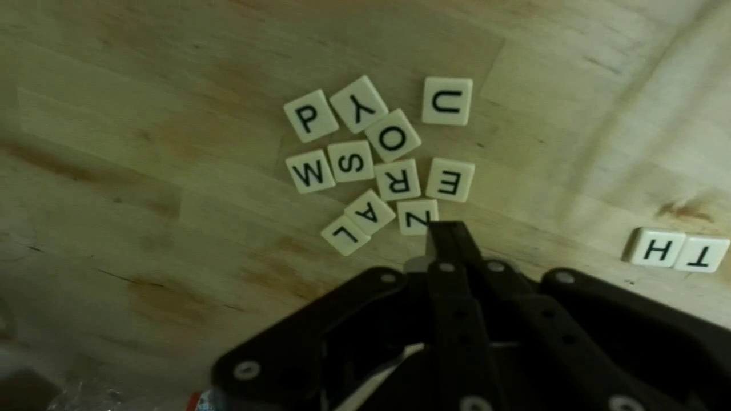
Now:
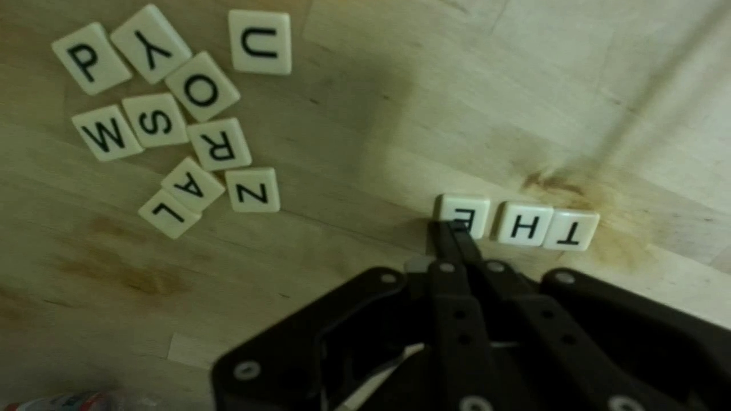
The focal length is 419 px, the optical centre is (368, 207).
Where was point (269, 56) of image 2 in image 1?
[452, 112]
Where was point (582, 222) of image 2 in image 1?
[713, 247]
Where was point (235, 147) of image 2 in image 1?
[411, 182]
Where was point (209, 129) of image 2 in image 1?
[393, 168]
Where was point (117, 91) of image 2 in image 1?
[325, 139]
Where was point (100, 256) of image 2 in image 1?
[279, 269]
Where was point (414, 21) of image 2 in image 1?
[573, 82]
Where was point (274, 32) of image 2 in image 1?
[460, 93]
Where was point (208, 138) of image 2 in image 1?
[390, 175]
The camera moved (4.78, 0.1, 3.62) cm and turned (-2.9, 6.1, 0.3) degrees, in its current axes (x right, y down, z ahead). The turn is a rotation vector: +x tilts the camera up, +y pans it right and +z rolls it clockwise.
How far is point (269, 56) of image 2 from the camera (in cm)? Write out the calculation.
Match in image 1: (452, 112)
Lens distortion: small
Without the rotation = (452, 112) rotated by (2.9, -6.1, -0.3) degrees = (407, 91)
Disparity in x = 407 - 269 = 138 px
Pixels from centre = 407 - 368 = 39 px
Depth = (focal length * move right - pixels from centre * move ahead) / disparity = (419 * 4.78 - 39 * 3.62) / 138 = (2002.82 - 141.18) / 138 = 1861.64 / 138 = 13.5 cm
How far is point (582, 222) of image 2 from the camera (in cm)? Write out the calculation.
Match in image 1: (713, 247)
Lens distortion: small
Without the rotation = (713, 247) rotated by (2.9, -6.1, -0.3) degrees = (643, 222)
Disparity in x = 643 - 582 = 61 px
Pixels from centre = 643 - 368 = 275 px
Depth = (focal length * move right - pixels from centre * move ahead) / disparity = (419 * 4.78 - 275 * 3.62) / 61 = (2002.82 - 995.5) / 61 = 1007.32 / 61 = 16.5 cm
